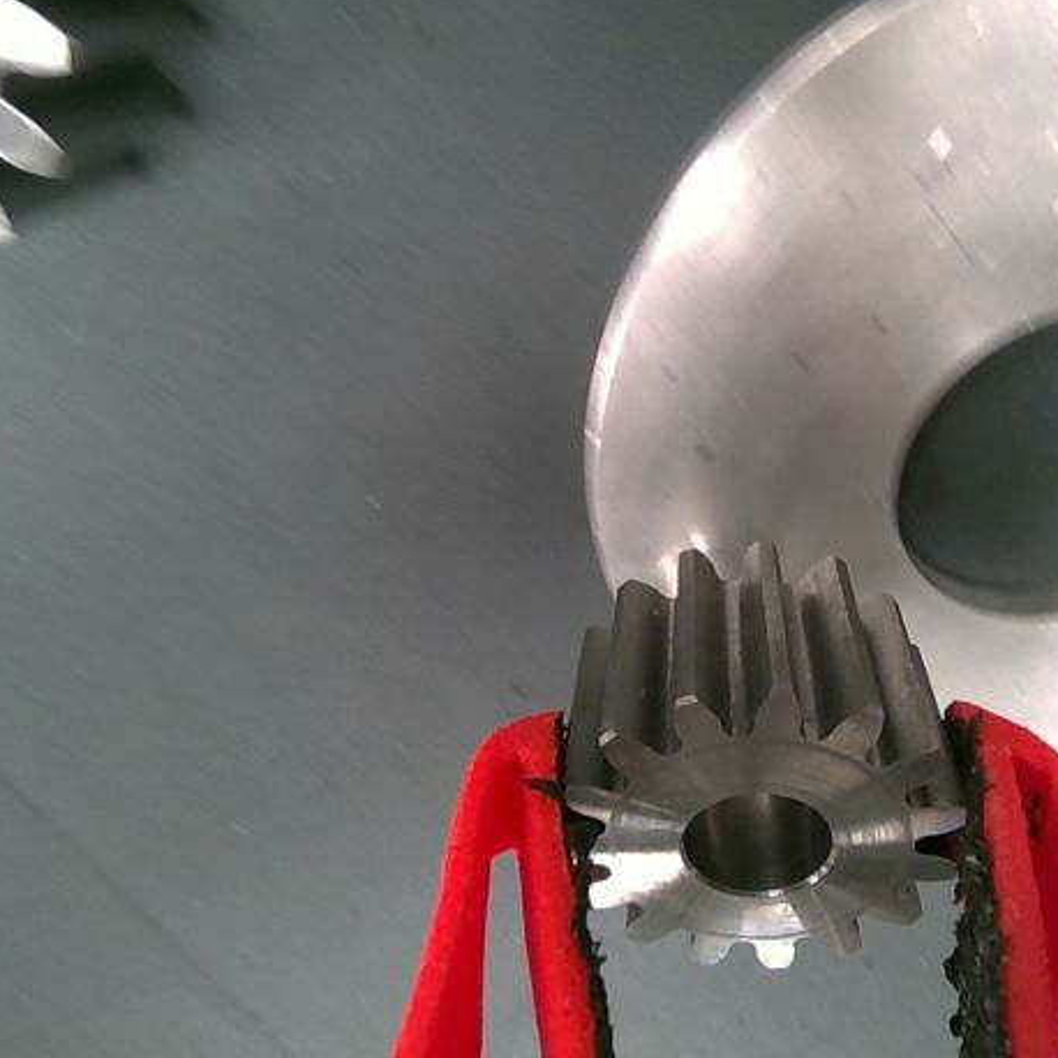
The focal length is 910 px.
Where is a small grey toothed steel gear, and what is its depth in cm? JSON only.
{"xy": [758, 758], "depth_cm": 8.2}
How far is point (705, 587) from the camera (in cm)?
9.5
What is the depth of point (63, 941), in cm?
19.1
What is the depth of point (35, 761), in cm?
16.4
